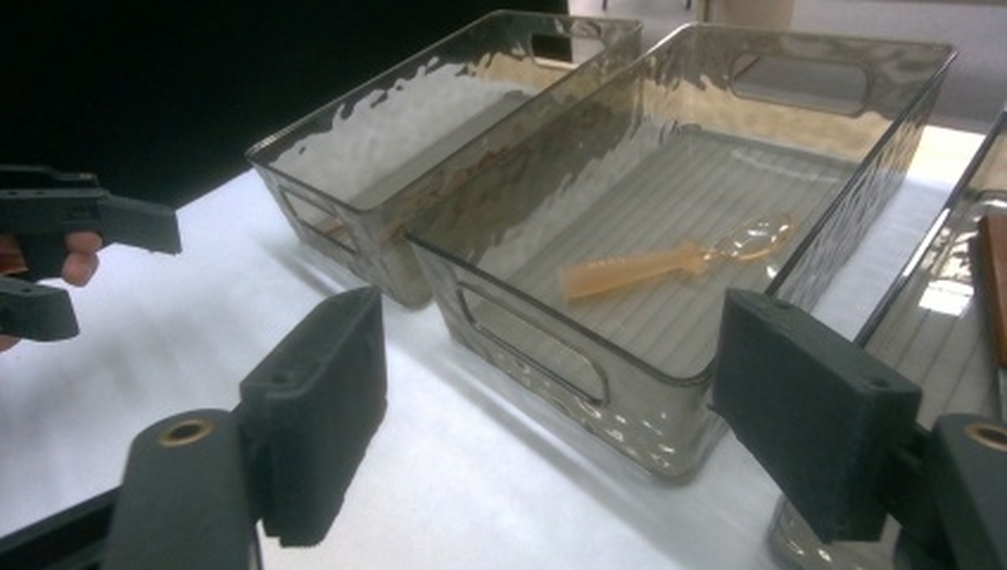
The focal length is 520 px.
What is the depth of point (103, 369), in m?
0.33
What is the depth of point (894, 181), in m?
0.29
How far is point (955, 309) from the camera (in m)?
0.24
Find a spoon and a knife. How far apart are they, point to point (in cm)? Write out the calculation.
Spoon: pixel (590, 279), depth ≈ 28.4 cm
Knife: pixel (993, 219), depth ≈ 25.9 cm
Difference in the image plane ≈ 20.2 cm
Depth difference = 28.4 − 25.9 = 2.5 cm
Total distance = √(difference in the image plane² + depth difference²) = √(20.2² + 2.5²) = 20.4 cm
